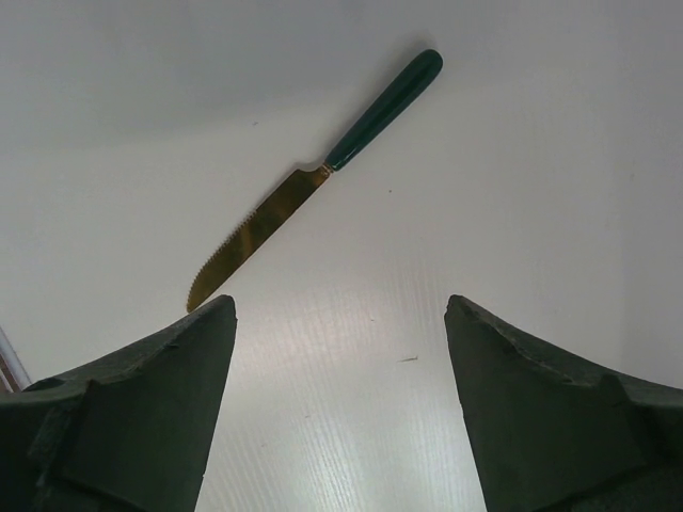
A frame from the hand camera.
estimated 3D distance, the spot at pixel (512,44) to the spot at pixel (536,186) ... 3 inches
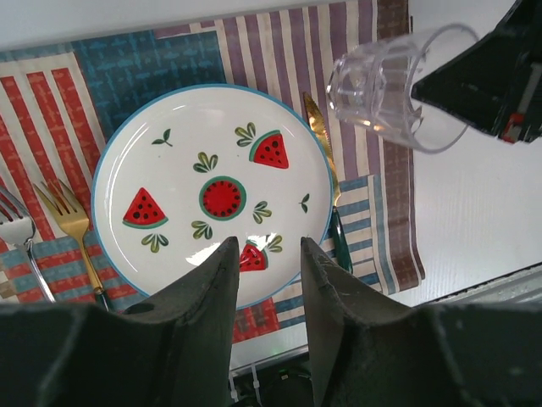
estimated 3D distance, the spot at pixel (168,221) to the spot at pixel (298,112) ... 6 inches
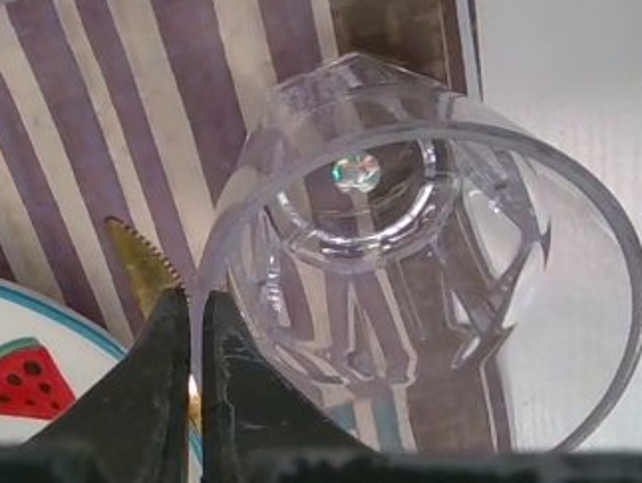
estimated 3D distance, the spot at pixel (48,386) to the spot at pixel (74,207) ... 2 inches
